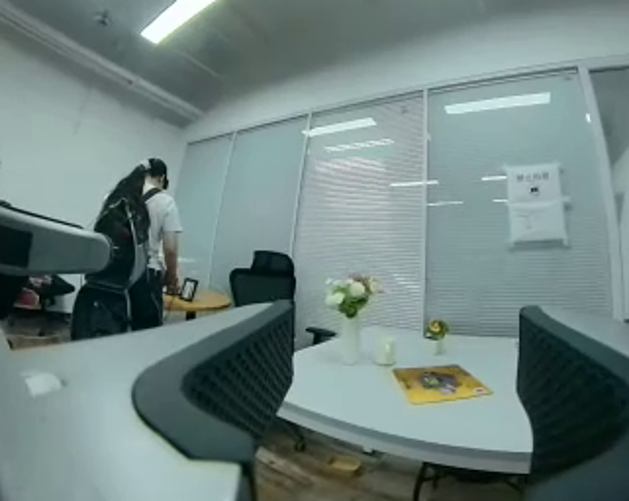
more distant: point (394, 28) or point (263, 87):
point (263, 87)
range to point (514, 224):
1.4m
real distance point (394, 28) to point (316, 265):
2.0m
